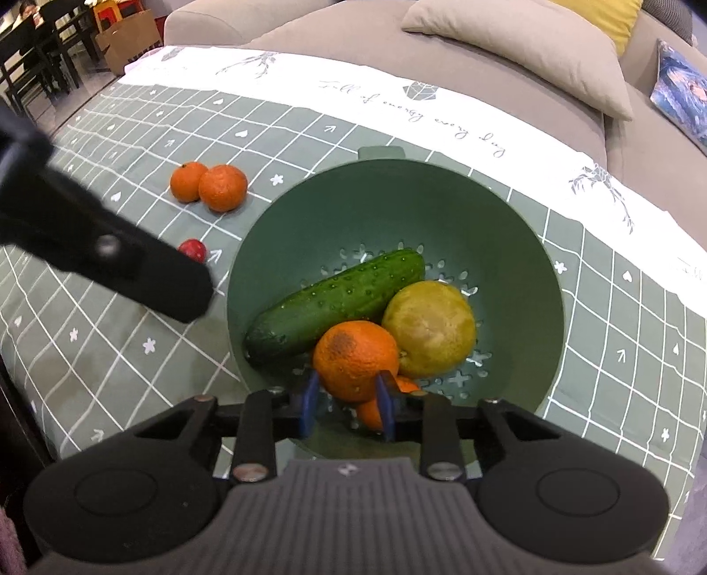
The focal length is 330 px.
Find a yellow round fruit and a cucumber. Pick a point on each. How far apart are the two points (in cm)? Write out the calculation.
Yellow round fruit: pixel (431, 322), depth ≈ 18.3 cm
Cucumber: pixel (290, 328), depth ≈ 17.4 cm
Difference in the image plane ≈ 7.7 cm
Depth difference = 18.3 − 17.4 = 0.9 cm
Distance = √(difference in the image plane² + depth difference²) = √(7.7² + 0.9²) = 7.8 cm
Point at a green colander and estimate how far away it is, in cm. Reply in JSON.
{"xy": [352, 212], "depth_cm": 23.9}
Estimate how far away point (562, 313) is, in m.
0.162
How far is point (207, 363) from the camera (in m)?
0.235
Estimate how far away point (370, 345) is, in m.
0.164
